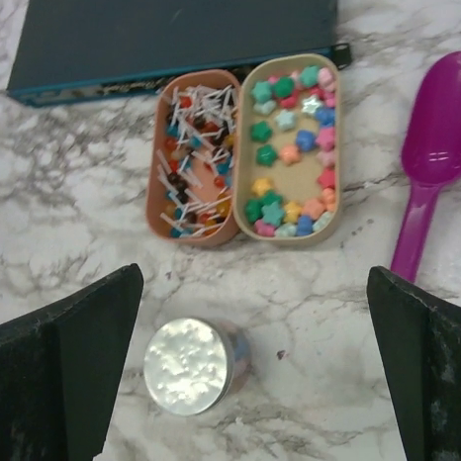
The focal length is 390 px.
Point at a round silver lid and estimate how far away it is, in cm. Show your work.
Position in the image: (186, 364)
Opposite edges: (169, 323), (204, 411)
Size in pixels = sqrt((204 - 169)**2 + (411 - 323)**2) = 95 px
True size ~ 8.0 cm
Depth = focal length * true size / size in pixels = 390 * 8.0 / 95 = 32.8 cm
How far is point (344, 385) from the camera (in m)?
0.352
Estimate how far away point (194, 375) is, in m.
0.331
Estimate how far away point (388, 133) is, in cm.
38.9
